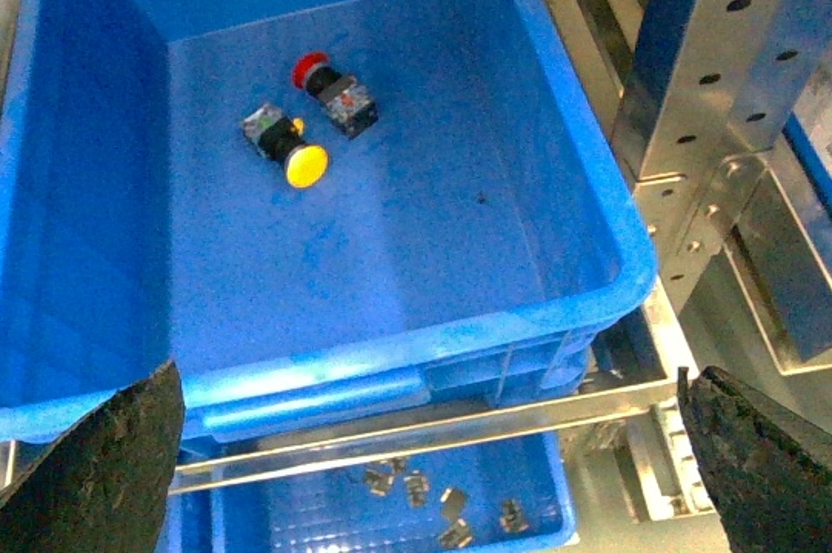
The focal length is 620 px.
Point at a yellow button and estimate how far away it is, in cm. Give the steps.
Position in the image: (308, 160)
Edge pixels: (307, 145), (307, 186)
Span in pixels = 186 − 145 = 41 px
Physical span ≈ 3.6 cm
Distance = focal length × physical span / span in pixels = 620 × 3.6 / 41 = 54.4 cm
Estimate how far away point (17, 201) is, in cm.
35.3
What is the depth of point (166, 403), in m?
0.094
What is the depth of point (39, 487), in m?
0.072
